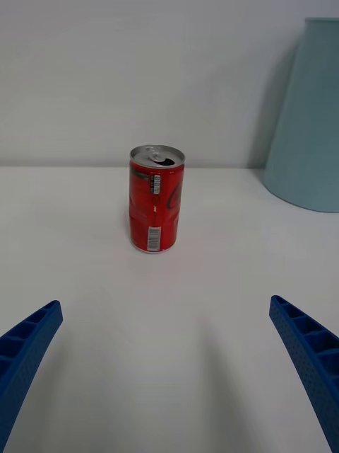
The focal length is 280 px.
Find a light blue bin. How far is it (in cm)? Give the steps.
Location: (304, 158)
Edges: (301, 42), (301, 206)
Size in pixels = 206 - 42 = 164 px
Physical size ≈ 21.2 cm
Depth = focal length · physical size / size in pixels = 280 · 21.2 / 164 = 36.2 cm
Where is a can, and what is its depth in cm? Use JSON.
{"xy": [155, 180], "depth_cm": 24.7}
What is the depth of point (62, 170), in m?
0.45
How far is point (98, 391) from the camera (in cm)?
17.7
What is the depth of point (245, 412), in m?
0.17
